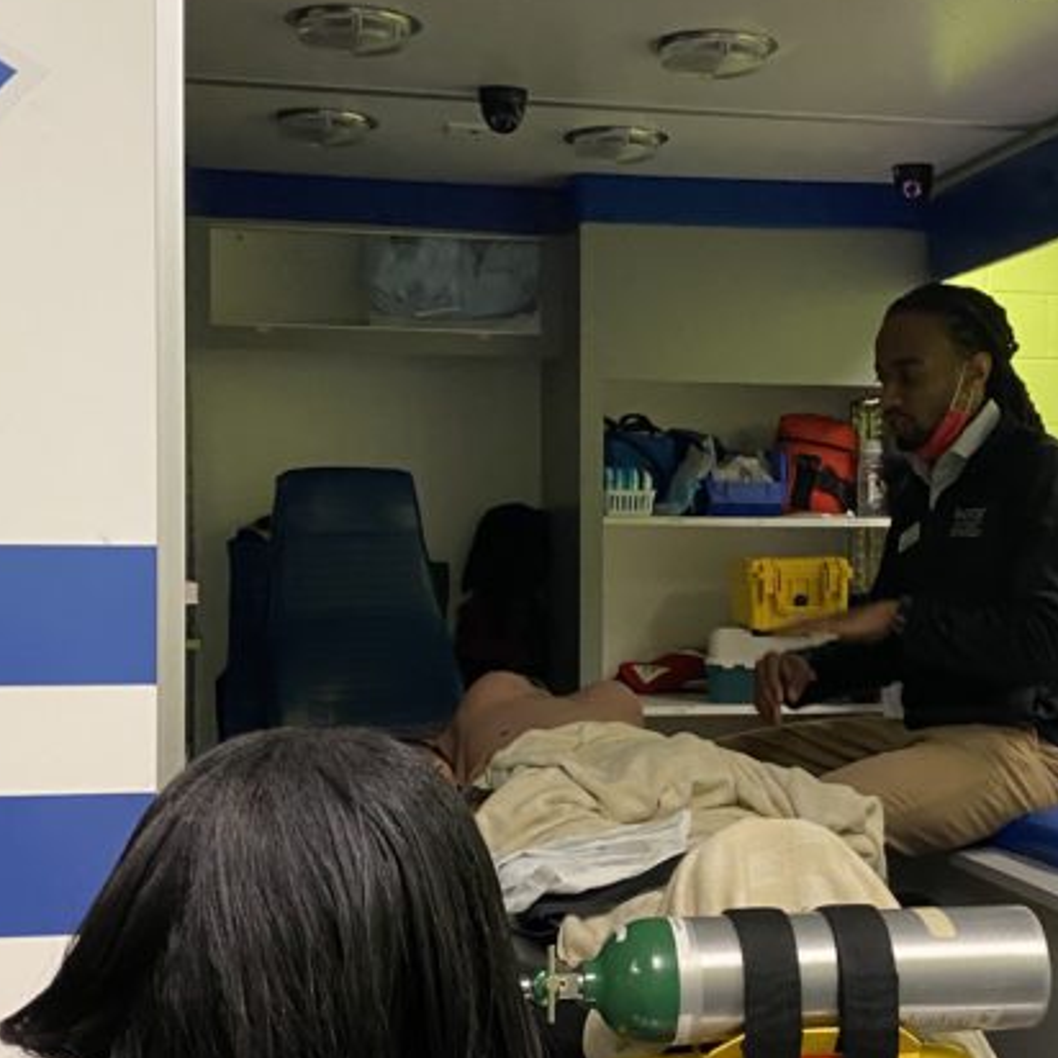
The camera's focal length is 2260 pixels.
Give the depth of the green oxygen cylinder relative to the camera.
Approximately 2.4 m
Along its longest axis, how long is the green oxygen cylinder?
Approximately 0.6 m
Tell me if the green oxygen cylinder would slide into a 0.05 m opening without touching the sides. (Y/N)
N
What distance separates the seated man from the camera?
Approximately 3.7 m
